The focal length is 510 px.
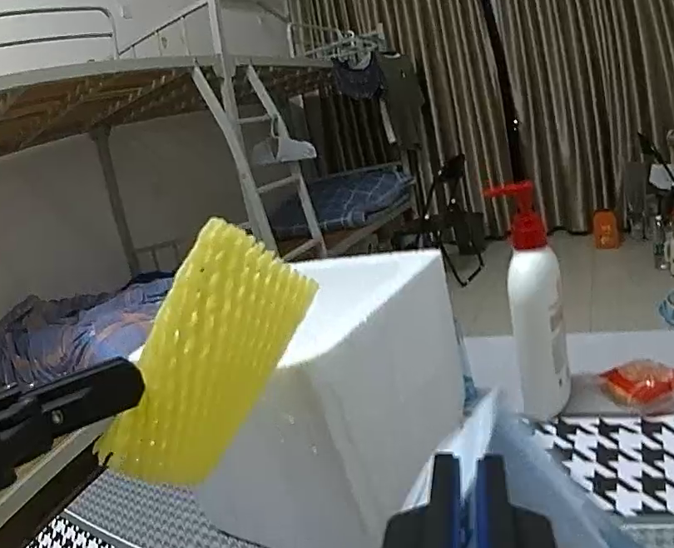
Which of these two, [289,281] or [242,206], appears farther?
[242,206]

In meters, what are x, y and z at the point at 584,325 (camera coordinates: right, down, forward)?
(1.125, 0.223, 2.130)

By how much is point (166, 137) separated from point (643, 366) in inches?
124.69

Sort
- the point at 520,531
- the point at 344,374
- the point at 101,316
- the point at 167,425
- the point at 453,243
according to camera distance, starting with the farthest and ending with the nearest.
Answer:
the point at 453,243, the point at 101,316, the point at 344,374, the point at 167,425, the point at 520,531

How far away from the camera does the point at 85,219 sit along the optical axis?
251.3 cm

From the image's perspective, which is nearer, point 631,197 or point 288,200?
point 631,197

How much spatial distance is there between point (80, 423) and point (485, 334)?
2314mm

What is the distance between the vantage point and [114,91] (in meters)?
1.92

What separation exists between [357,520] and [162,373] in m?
0.15

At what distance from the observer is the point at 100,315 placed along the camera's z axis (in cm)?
165.6

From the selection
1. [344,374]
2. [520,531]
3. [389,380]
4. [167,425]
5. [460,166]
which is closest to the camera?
[520,531]

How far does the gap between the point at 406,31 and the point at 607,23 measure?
5.027ft

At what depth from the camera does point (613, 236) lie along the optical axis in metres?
3.04

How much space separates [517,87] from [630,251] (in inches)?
58.40

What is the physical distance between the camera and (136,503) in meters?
0.45

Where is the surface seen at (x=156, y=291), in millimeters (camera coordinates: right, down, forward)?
(-689, 47, 1846)

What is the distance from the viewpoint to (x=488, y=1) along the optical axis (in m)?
3.49

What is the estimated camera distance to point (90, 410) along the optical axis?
0.17 meters

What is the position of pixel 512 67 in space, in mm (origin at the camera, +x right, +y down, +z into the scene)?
(1217, -1579, 3432)

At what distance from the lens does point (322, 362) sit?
0.25 meters

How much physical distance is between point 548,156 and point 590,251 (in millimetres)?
851

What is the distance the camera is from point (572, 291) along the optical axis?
254.5 cm

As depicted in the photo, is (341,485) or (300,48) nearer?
(341,485)
